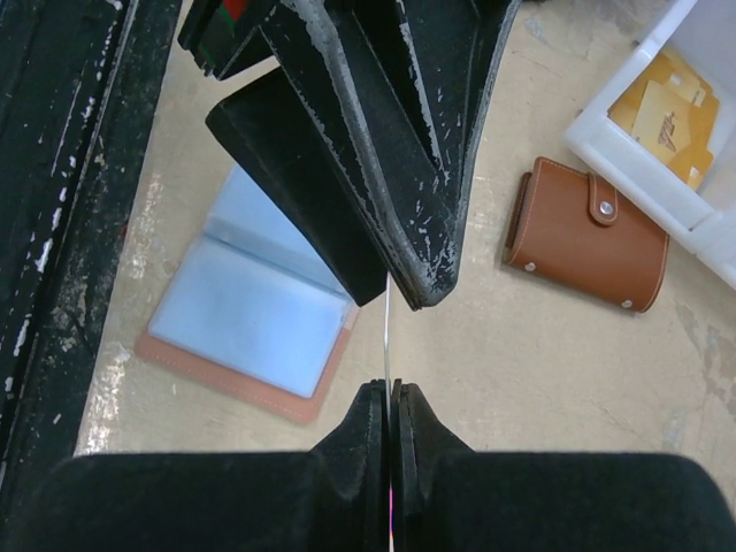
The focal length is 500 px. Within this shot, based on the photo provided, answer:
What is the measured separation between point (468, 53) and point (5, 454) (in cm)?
29.6

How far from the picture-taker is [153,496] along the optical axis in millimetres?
33

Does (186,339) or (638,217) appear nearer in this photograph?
(186,339)

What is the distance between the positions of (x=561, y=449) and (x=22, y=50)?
0.41 metres

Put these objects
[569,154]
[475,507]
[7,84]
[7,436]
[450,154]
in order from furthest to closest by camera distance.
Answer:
[569,154] > [7,84] > [7,436] > [450,154] > [475,507]

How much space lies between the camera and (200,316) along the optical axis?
28.0 cm

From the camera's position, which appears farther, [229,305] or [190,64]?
[190,64]

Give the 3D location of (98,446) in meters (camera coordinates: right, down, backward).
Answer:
(-0.141, 0.089, -0.267)

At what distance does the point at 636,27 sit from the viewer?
15.54 inches

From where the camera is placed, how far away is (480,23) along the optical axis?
0.443 feet

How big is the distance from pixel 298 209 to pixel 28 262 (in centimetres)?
20.5

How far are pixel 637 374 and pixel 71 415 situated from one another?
1.138 ft

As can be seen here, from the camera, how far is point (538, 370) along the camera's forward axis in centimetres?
31.2

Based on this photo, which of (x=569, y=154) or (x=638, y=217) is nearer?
(x=638, y=217)

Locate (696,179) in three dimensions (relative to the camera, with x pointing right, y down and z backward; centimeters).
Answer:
(24.5, -7.2, -35.6)

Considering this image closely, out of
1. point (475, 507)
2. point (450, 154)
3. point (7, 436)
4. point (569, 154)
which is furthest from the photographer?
point (569, 154)

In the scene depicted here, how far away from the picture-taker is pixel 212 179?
31.1 cm

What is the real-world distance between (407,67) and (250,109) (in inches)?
2.17

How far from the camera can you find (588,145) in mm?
316

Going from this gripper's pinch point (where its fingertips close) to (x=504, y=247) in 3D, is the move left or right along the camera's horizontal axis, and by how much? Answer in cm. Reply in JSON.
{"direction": "right", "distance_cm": 8.4}

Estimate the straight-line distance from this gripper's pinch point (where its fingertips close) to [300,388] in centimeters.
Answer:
14.3

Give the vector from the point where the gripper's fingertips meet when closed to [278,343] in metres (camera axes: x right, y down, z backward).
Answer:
(-0.056, 0.000, -0.138)

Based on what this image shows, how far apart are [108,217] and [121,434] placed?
0.12m

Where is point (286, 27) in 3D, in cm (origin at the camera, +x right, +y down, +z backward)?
(-1.7, -5.3, -10.7)

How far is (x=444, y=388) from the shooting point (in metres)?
0.30

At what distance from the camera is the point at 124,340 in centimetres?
28.3

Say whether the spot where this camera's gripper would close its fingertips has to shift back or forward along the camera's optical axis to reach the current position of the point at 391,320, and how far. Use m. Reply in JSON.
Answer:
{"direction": "forward", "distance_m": 0.160}
